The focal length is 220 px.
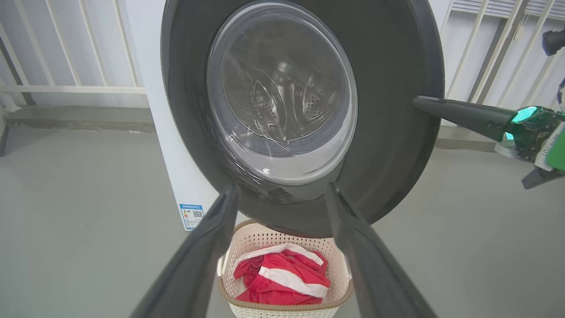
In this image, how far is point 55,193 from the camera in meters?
0.745

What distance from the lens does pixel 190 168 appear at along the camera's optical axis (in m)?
0.541

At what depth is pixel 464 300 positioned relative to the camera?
0.590m

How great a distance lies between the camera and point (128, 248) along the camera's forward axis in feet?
2.001

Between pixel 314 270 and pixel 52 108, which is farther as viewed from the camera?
pixel 52 108

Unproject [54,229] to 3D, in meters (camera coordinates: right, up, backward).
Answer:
(-0.701, -0.189, -0.626)

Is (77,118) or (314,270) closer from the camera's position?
(314,270)

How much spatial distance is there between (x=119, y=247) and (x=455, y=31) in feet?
5.842

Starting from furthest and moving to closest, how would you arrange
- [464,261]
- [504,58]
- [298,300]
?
[504,58]
[464,261]
[298,300]

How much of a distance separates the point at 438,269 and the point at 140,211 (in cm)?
99.9

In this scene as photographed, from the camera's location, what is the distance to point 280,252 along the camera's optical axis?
566mm

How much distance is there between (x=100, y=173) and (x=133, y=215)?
31.9 cm

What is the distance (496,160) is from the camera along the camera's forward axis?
1308 mm

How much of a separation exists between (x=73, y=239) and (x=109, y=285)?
21.9 centimetres

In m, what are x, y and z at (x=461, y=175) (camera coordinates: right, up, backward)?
(0.995, -0.039, -1.169)

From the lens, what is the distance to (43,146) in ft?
3.175

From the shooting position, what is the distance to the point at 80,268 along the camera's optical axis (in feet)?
1.785

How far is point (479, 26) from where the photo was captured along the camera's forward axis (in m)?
1.081

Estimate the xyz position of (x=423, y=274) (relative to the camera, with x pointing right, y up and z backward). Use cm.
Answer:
(43.8, -32.7, -65.0)

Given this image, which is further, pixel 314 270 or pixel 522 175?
pixel 522 175

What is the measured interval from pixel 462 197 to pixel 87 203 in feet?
5.159

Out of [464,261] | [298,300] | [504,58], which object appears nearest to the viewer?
[298,300]

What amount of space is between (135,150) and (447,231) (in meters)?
1.397
